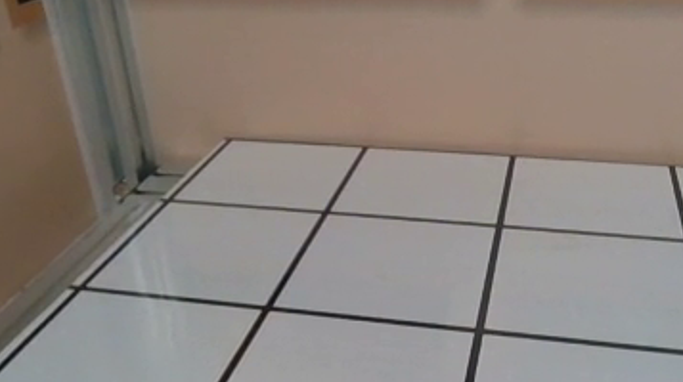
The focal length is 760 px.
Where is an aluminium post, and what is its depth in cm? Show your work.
Position in the image: (87, 16)
Endpoints: (50, 25), (128, 6)
Apparent size = √((128 − 50)² + (25 − 6)²) = 80 px
Real size ≈ 5.3 cm
Distance = focal length × real size ÷ apparent size = 760 × 5.3 ÷ 80 = 50.4 cm
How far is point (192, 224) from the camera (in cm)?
43.3
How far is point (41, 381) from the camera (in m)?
0.32
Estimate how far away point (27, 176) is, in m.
0.46
